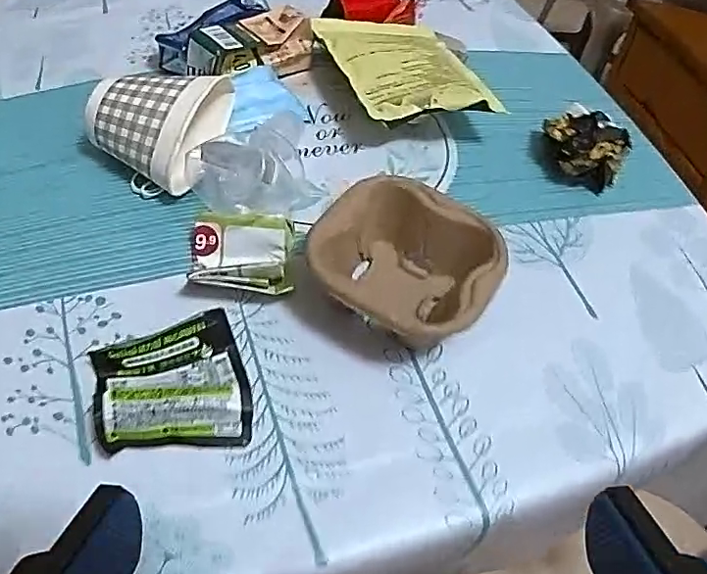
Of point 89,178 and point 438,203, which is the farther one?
point 89,178

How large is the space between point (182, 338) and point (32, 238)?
0.142m

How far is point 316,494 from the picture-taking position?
280 millimetres

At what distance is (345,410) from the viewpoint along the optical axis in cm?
31.0

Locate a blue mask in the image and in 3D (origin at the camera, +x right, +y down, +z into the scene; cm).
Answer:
(262,104), at (-6.7, -13.7, 43.3)

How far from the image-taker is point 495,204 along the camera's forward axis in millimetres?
425

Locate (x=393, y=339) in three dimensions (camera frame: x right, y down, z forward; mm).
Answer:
(23, 30, 341)

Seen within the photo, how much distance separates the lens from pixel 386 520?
276 millimetres

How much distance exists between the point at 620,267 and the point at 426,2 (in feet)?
1.275

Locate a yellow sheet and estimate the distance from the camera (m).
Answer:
[409, 65], 0.446 m

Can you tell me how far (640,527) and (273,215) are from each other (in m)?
0.295

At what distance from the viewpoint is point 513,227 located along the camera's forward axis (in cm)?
41.2

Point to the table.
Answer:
(654, 354)

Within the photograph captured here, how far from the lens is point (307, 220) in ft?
1.280

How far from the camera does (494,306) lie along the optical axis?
36.6cm

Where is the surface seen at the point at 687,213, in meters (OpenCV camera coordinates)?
(0.286, -0.068, 0.460)

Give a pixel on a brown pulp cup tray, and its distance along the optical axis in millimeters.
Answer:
(409, 261), 375 millimeters

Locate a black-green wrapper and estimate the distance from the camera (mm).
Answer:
[174,383], 294 mm

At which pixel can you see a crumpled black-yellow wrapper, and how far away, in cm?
(585, 143), 41.5 cm

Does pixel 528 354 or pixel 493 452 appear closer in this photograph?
pixel 493 452

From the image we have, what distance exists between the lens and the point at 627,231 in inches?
16.95

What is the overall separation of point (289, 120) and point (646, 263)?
0.279 m

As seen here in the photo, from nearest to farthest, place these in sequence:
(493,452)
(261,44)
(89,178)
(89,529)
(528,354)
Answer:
(89,529), (493,452), (528,354), (89,178), (261,44)
